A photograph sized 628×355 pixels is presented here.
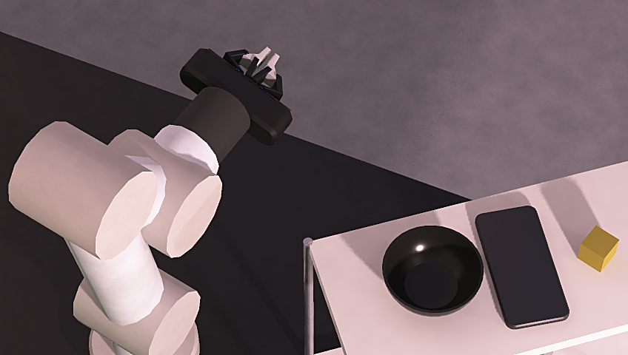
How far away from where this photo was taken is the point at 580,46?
11.383 feet

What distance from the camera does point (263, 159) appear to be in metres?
2.18

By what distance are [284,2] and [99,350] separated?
5.512 feet

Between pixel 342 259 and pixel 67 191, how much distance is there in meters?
0.33

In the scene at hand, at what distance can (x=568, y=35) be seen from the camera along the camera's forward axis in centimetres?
348.8

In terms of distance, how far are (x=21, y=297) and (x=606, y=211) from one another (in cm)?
76.4

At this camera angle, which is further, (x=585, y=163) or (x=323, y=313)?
(x=585, y=163)

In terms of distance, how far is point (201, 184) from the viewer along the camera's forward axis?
173.5 centimetres

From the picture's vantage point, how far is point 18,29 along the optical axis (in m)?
3.50

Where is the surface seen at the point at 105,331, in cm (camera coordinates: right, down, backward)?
(-24.6, 18.2, -189.6)

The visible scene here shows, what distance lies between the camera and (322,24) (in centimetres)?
350.5

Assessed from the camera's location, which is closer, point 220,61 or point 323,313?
point 220,61

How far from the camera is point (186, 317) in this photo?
75.62 inches

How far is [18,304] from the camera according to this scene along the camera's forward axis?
206.0 cm

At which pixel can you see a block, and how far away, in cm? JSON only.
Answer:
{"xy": [598, 248], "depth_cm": 173.1}

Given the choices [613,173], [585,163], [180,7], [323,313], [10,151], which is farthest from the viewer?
[180,7]

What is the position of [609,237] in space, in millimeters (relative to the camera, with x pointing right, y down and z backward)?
(321, 65, -1739)

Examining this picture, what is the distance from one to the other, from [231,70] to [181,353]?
14.51 inches
